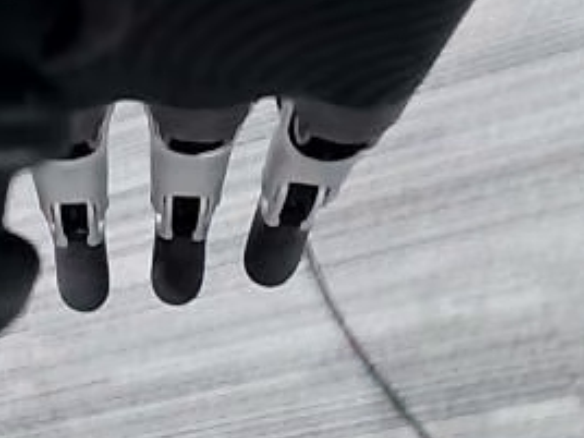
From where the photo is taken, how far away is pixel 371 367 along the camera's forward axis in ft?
1.916

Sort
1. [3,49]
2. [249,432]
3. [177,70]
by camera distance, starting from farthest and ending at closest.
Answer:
1. [249,432]
2. [177,70]
3. [3,49]

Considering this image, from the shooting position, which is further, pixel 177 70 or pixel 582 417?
pixel 582 417

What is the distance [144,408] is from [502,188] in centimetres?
36.7

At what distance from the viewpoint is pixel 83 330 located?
60.4 cm

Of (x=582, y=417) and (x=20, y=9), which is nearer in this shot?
(x=20, y=9)

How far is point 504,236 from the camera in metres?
0.621

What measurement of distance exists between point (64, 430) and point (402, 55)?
573 mm

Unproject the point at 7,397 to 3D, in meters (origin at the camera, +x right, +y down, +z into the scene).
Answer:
(-0.273, 0.170, 0.584)

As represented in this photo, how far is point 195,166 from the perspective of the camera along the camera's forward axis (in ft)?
0.459

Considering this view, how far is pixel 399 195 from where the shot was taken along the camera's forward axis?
0.643 meters

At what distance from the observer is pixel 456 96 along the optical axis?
2.215 ft

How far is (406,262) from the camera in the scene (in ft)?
2.029

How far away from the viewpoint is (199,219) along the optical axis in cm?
16.2

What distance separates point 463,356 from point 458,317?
0.034 meters

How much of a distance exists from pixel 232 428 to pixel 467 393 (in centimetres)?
19.6

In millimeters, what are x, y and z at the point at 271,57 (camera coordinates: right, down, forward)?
(-3, -16, 73)

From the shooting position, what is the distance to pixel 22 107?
0.167 ft

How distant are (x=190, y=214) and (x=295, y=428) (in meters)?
0.436

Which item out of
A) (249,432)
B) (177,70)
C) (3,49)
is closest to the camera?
(3,49)

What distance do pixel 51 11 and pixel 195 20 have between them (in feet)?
0.055

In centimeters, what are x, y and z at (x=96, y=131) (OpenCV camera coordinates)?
(-3.5, -1.6, 11.8)
